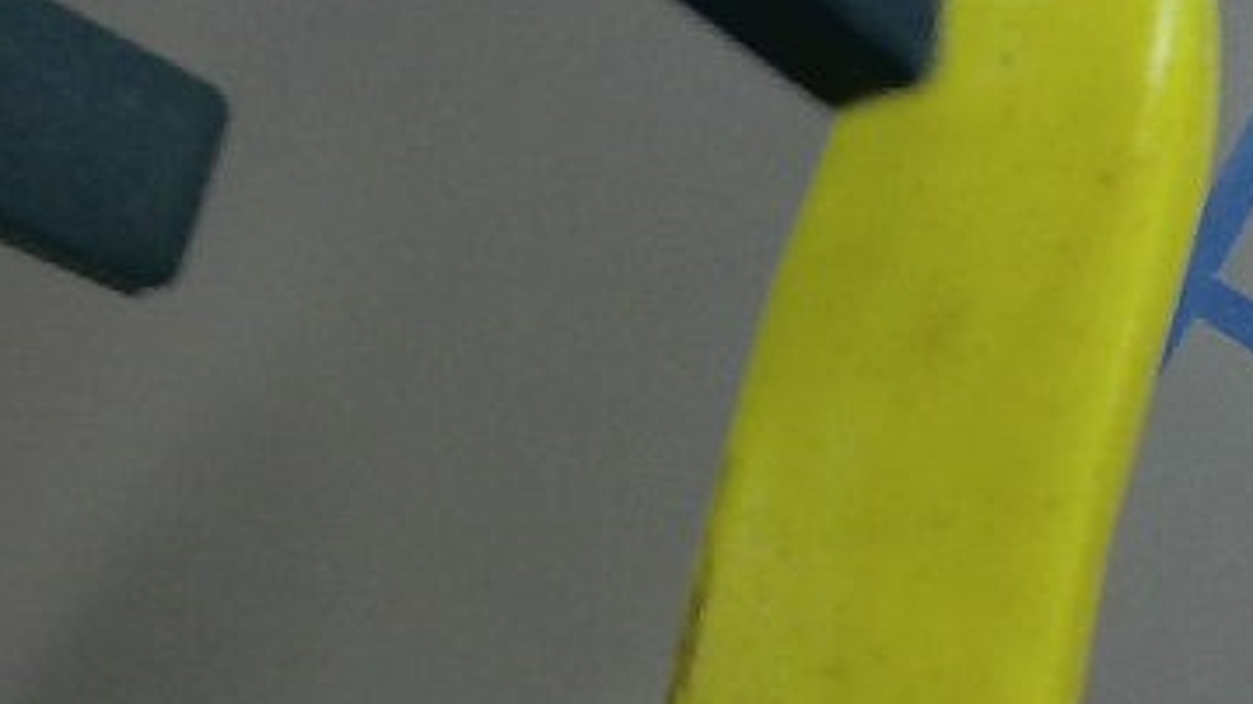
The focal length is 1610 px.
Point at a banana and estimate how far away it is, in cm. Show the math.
Location: (880, 667)
Edges: (748, 377), (1133, 450)
Apparent size = √((1133 − 748)² + (450 − 377)²) = 392 px
True size ≈ 3.1 cm
Distance from the camera = focal length × true size / apparent size = 1610 × 3.1 / 392 = 12.7 cm
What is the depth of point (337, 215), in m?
0.357
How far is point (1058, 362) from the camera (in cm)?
12.1
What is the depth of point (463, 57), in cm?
36.8
